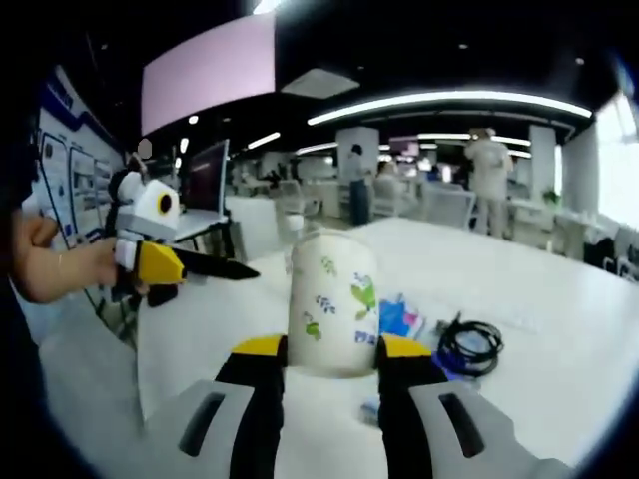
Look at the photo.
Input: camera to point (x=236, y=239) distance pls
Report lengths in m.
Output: 1.95
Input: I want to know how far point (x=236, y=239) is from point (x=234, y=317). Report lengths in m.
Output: 1.74
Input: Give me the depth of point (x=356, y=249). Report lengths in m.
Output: 0.12
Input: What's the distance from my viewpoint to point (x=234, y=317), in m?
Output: 0.37
